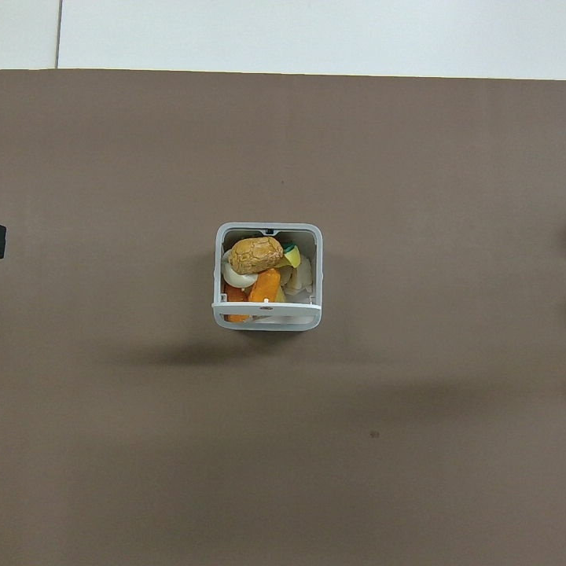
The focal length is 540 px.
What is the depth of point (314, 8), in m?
0.961
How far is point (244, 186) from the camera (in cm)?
90.2
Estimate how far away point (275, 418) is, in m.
0.855
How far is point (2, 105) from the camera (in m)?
0.923
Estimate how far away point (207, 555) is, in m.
0.823
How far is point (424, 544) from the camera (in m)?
0.826
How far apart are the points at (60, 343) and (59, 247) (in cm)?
15.7
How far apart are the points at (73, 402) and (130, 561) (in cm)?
25.7
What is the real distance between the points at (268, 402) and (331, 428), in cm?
10.7
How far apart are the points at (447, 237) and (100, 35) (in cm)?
69.2
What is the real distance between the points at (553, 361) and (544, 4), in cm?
63.3
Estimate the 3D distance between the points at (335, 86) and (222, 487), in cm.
69.0
